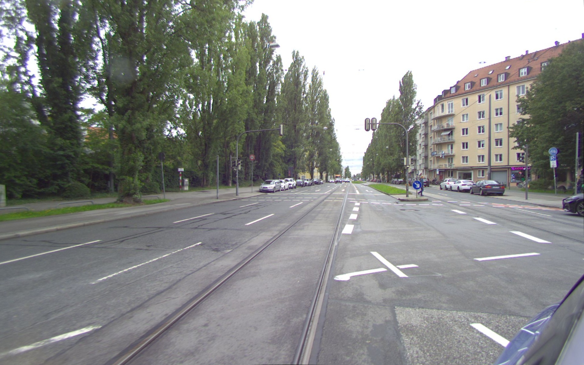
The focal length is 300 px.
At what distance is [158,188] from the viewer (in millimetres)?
26933

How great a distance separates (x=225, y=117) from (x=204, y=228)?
98.0ft

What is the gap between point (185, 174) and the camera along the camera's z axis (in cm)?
3524

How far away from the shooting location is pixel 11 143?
664 inches

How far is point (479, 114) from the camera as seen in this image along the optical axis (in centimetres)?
5795

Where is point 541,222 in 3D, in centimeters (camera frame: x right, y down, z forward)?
(798, 131, 949)

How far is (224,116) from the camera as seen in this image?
34665 millimetres

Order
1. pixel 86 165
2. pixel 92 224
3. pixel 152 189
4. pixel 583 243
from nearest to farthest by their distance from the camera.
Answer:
1. pixel 583 243
2. pixel 92 224
3. pixel 86 165
4. pixel 152 189

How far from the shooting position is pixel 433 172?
236 feet

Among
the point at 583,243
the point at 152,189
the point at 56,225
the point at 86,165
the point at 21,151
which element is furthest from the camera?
the point at 152,189

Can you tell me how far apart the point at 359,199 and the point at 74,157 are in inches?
739

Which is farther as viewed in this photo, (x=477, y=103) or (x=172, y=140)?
(x=477, y=103)

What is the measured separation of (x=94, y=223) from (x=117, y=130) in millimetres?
5653

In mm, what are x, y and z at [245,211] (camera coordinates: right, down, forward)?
(-1898, 1408, 13445)

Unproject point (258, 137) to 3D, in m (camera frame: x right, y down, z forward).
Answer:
(-5.47, -7.43, 55.68)

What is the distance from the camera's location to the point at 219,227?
30.0ft

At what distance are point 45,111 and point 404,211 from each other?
2216 centimetres

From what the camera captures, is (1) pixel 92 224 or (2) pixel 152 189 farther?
(2) pixel 152 189

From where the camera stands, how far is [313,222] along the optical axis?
32.0 ft

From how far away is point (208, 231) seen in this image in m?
8.64

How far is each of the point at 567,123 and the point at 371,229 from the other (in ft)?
90.9

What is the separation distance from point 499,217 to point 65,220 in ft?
52.0

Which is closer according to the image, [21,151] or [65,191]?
[21,151]
